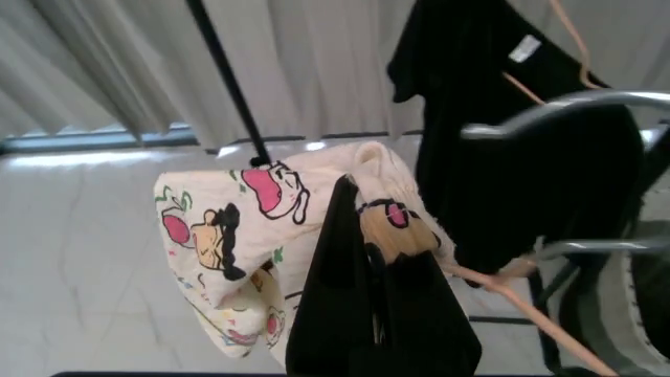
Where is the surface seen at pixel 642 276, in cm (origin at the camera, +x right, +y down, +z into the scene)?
(96.3, 26.8, 104.7)

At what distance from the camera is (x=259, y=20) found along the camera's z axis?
1.250m

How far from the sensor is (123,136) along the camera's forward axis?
186.2 centimetres

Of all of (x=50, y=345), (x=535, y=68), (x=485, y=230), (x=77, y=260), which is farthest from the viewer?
(x=77, y=260)

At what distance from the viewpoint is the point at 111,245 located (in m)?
1.525

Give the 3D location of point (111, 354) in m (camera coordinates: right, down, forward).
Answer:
(-0.812, 0.600, 1.232)

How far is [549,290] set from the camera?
1.007 metres

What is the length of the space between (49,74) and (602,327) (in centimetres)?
223.4

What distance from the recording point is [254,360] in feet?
3.755

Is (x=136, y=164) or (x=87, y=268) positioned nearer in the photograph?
(x=87, y=268)

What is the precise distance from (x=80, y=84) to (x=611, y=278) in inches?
79.48

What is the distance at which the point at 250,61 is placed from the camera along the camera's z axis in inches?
55.66

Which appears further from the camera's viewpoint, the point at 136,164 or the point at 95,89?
the point at 136,164

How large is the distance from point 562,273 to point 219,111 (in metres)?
1.514

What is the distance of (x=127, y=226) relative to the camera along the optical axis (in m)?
1.575

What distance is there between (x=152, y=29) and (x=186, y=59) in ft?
0.545

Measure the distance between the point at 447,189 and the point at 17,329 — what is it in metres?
1.723

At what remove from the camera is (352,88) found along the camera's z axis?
1.505 metres

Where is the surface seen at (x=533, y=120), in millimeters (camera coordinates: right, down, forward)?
(249, -87, 418)

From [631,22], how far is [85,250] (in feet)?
7.683

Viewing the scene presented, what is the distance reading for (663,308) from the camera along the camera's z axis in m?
1.022

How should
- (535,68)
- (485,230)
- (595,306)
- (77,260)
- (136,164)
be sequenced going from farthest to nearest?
(136,164) > (77,260) > (595,306) > (485,230) > (535,68)
